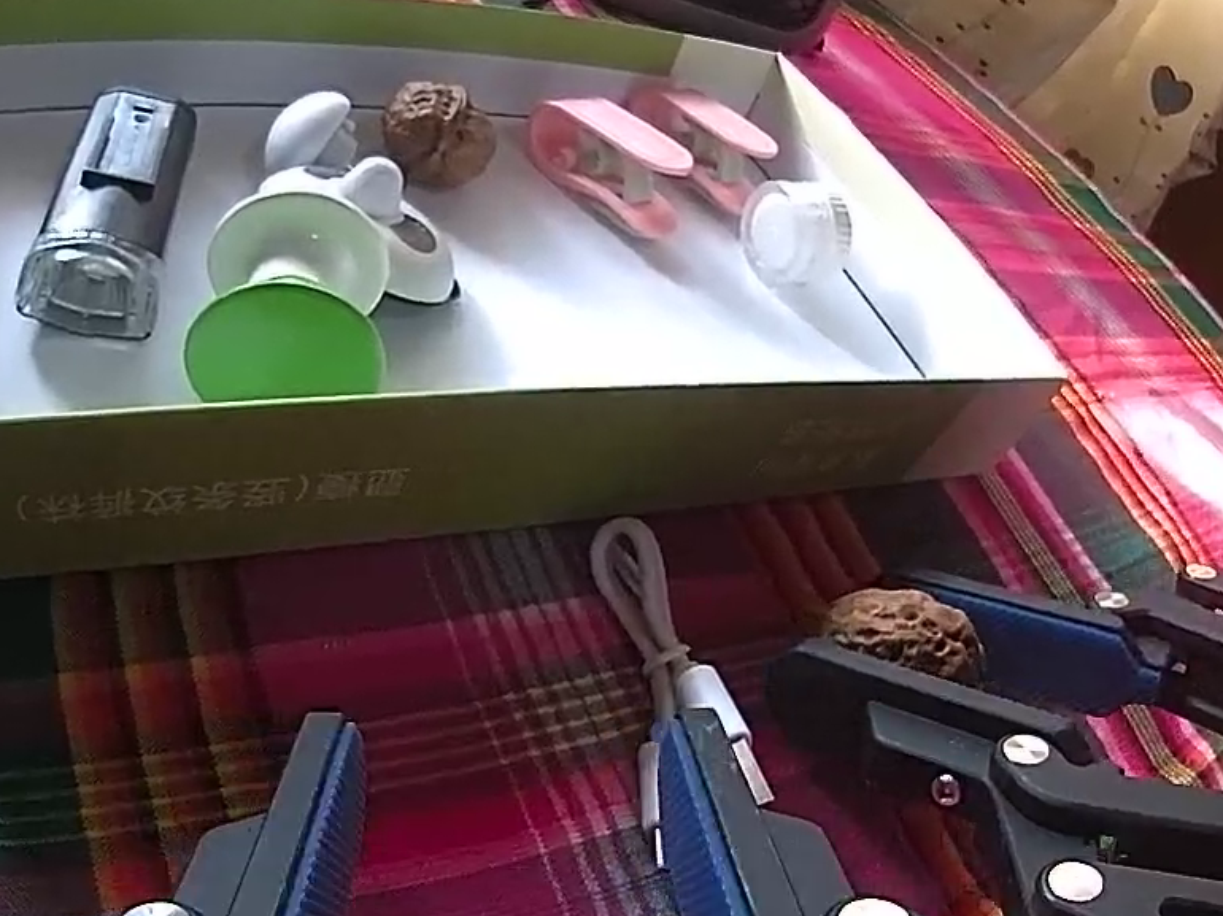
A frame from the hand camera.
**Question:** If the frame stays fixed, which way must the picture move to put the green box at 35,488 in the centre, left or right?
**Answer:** right

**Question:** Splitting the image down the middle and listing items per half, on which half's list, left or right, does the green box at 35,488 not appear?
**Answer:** right

